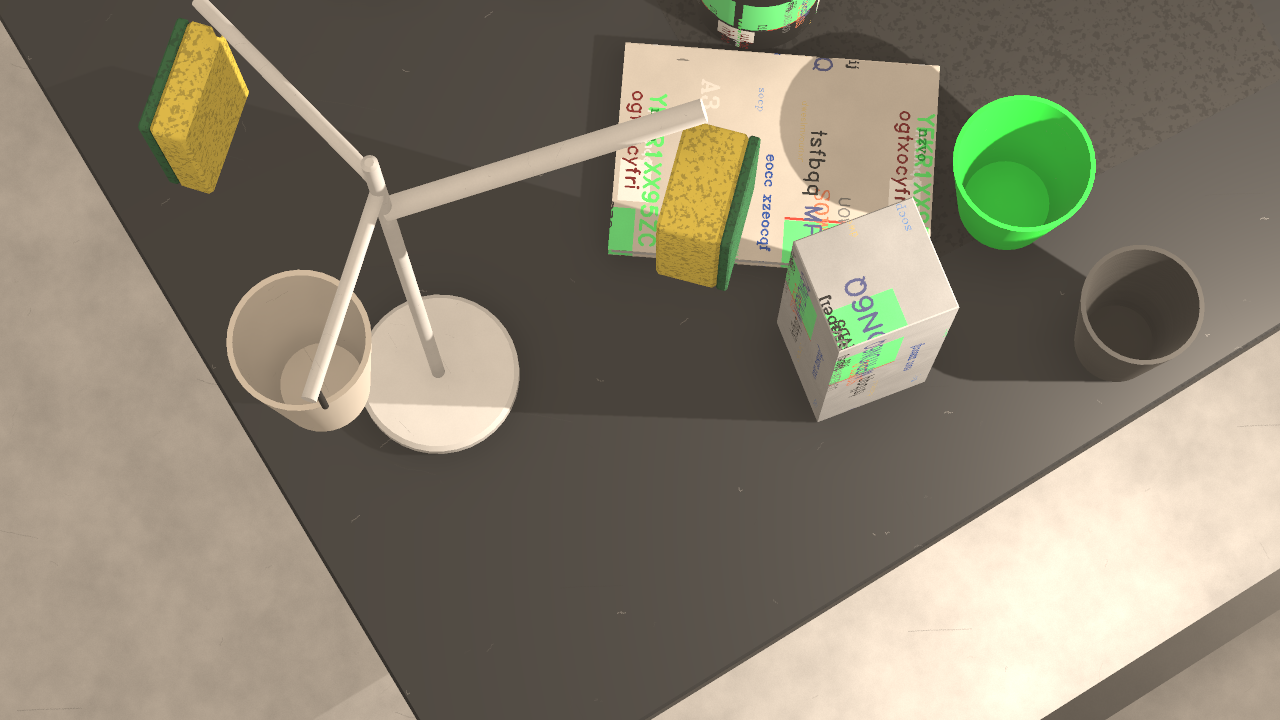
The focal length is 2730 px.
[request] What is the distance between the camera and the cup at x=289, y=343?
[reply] 1.48 m
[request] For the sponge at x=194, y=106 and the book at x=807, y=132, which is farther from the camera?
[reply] The book
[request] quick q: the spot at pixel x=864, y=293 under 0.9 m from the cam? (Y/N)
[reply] N
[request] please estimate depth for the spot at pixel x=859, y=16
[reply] 1.84 m
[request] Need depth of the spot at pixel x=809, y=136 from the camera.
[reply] 1.81 m
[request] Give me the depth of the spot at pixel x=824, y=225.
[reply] 1.79 m
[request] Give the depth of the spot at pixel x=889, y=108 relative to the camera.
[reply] 1.81 m
